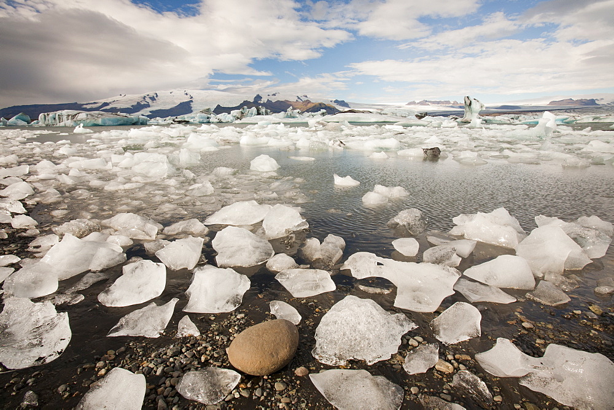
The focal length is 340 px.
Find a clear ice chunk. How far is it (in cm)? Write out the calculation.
Pixel: (407, 279)
Opposite edges: (345, 261), (452, 293)
Size in the image = √((452 - 345)² + (293 - 261)²) = 112 px
Real size ≈ 42.7 cm
Distance from the camera = focal length × real size / size in the image = 340 × 42.7 / 112 = 129.6 cm
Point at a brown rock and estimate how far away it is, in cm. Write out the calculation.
Pixel: (264, 347)
Opposite edges: (230, 362), (298, 332)
Size in the image = √((298 - 230)² + (362 - 332)²) = 74 px
Real size ≈ 20.0 cm
Distance from the camera = focal length × real size / size in the image = 340 × 20.0 / 74 = 91.9 cm
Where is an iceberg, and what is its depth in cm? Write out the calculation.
Pixel: (358, 332)
Opposite edges: (315, 340), (414, 324)
Size in the image = √((414 - 315)² + (340 - 324)²) = 100 px
Real size ≈ 29.9 cm
Distance from the camera = focal length × real size / size in the image = 340 × 29.9 / 100 = 101.7 cm
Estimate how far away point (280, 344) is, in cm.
94.4
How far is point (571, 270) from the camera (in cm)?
141.6
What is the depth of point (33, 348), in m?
0.982
